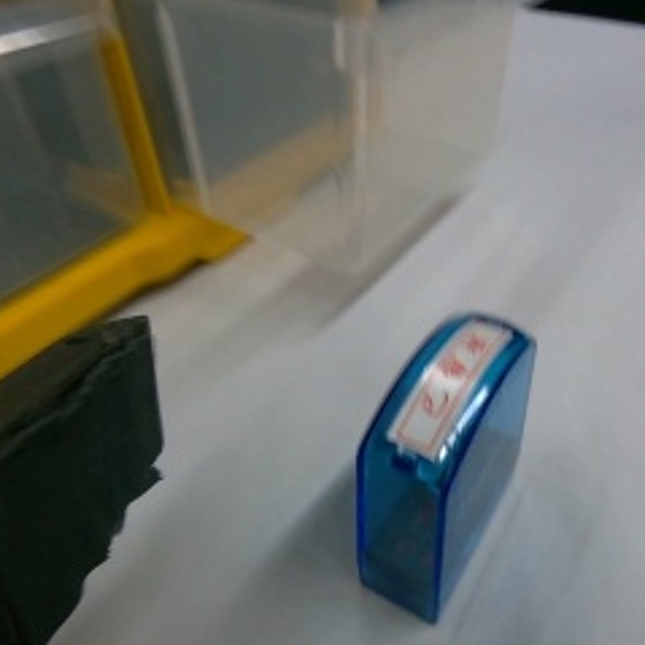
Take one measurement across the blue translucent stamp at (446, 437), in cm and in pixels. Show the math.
Real size: about 6.9 cm
Opposite edges: (372, 587), (503, 323)
Size in the image = sqrt((503 - 372)^2 + (587 - 323)^2) = 295 px
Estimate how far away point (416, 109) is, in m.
0.183
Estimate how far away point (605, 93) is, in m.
0.379
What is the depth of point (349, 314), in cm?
21.9
